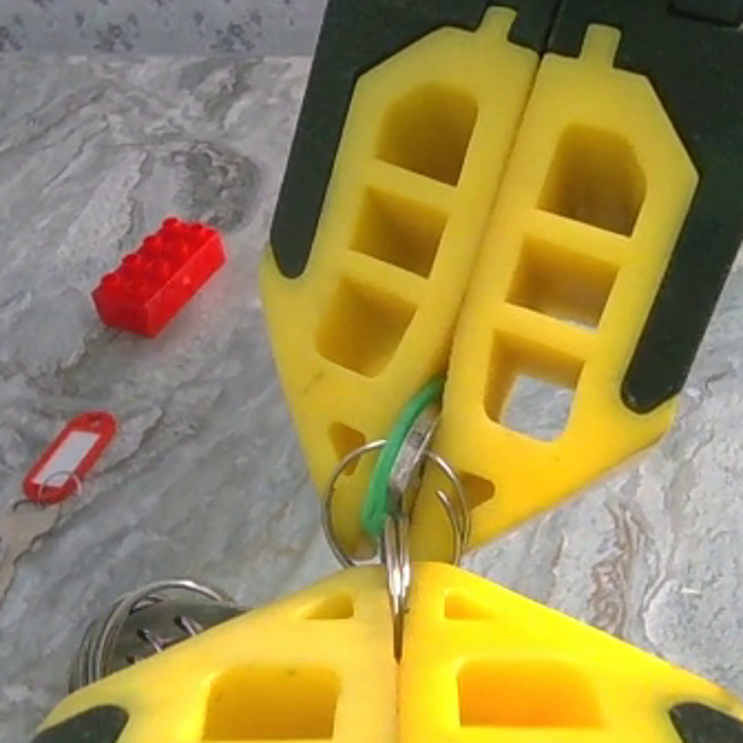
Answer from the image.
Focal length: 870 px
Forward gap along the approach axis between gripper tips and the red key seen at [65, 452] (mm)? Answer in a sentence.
Depth-wise, along the approach, the red key seen at [65, 452] lies in front of the fingers by 218 millimetres.

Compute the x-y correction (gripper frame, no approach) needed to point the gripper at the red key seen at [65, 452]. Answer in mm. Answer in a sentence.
It's 131 millimetres to the left and 138 millimetres down in the gripper's frame.

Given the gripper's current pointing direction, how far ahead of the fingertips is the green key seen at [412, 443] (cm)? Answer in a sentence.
In the gripper's forward direction, the gap from the tips to the green key seen at [412, 443] measures 1.2 centimetres.

